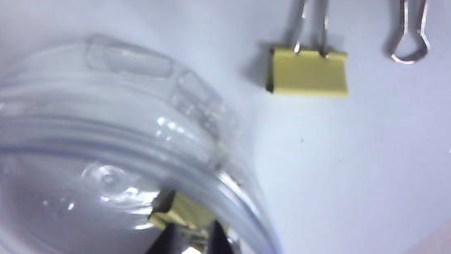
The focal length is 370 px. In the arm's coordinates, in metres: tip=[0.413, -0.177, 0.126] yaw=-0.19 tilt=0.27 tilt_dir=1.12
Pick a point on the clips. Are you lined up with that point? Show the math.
Clips: at (308, 71)
Spot straight below the gripper: (199, 159)
Gap right in the image ≈ 0.036 m
Gap up in the image ≈ 0.034 m
Image right, in the arm's axes = (cos(yaw), sin(yaw)) = (cos(-0.19), sin(-0.19)) = (0.982, -0.189)
Image up, in the arm's axes = (-sin(yaw), cos(yaw)) = (0.189, 0.982)
Move = gap right * image right + gap up * image up = 0.036 * (0.982, -0.189) + 0.034 * (0.189, 0.982) = (0.042, 0.027) m
New position = tip + move = (0.413, -0.177) + (0.042, 0.027) = (0.455, -0.150) m
Distance to move = sqrt(0.042^2 + 0.027^2) = 0.050 m
Lined up (within 0.02 m)? 0.050 >= 0.02, so no
